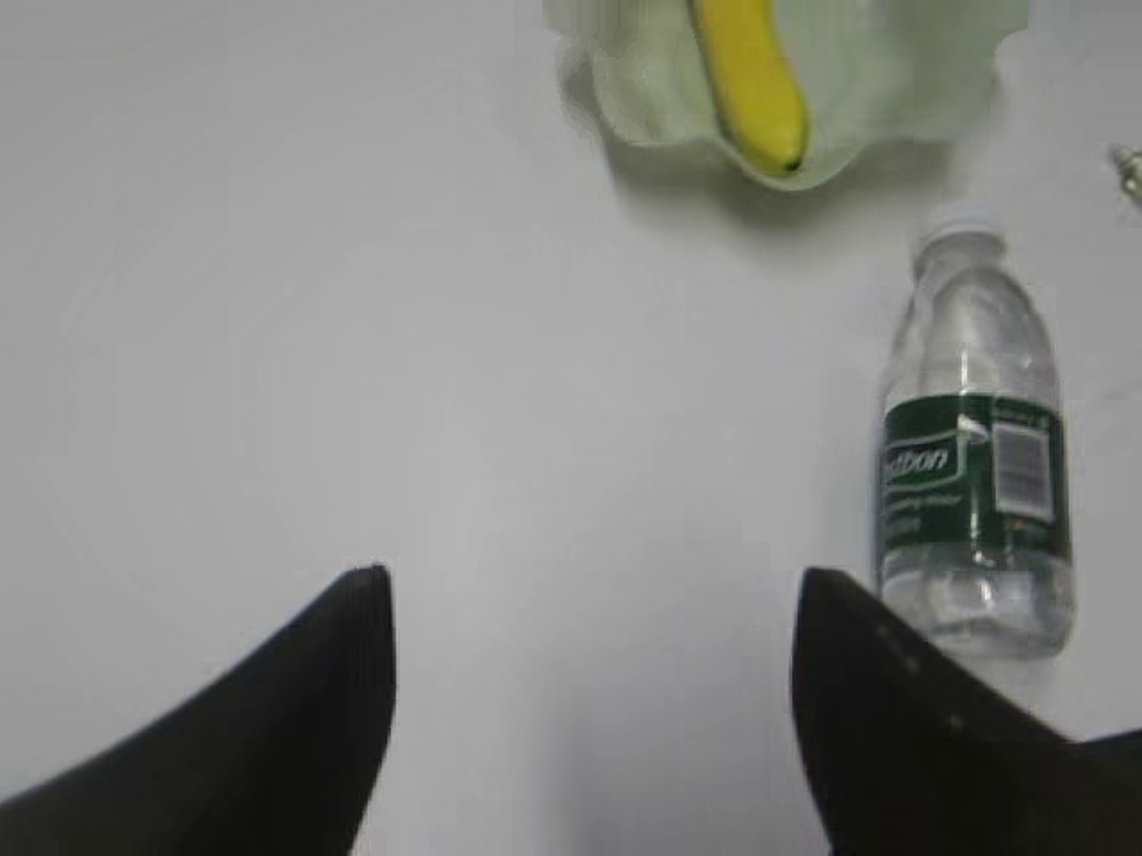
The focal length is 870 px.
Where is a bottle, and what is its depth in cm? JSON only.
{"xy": [973, 539], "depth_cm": 28.4}
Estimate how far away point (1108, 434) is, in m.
0.352
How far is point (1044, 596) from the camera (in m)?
0.279
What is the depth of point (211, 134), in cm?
43.4
